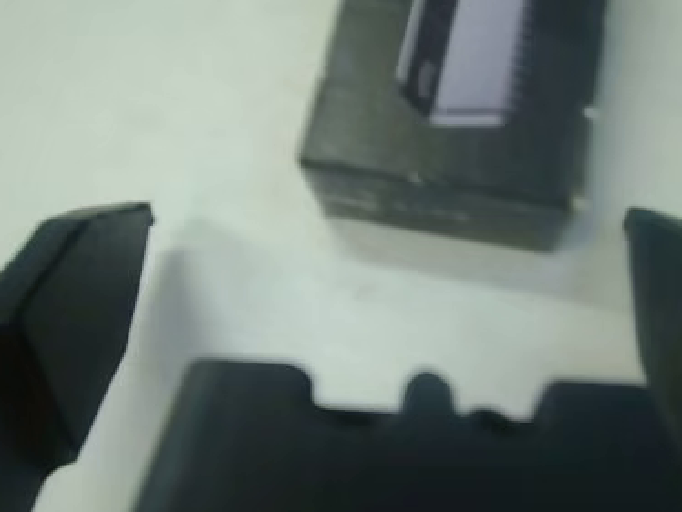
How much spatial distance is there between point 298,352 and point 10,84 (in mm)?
138

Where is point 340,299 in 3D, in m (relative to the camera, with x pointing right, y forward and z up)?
(0.000, 0.126, -0.010)

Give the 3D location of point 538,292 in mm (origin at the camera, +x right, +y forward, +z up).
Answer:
(44, 117, -8)

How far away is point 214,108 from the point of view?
0.541 feet

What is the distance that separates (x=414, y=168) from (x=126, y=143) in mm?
95

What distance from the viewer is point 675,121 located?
0.135 m

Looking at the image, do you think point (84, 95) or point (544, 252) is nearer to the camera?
point (544, 252)

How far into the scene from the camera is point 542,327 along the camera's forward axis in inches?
4.46

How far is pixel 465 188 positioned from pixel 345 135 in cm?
2.8

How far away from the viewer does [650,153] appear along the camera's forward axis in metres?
0.131

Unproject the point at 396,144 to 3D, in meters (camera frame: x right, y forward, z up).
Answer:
(0.012, 0.112, 0.023)

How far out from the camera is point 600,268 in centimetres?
11.8

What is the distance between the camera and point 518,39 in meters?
0.120

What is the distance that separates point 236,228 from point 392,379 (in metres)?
0.058

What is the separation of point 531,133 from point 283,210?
65mm

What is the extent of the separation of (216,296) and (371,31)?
0.235ft

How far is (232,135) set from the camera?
158 mm

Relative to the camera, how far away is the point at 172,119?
165mm

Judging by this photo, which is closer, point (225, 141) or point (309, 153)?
point (309, 153)

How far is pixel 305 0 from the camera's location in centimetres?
18.4
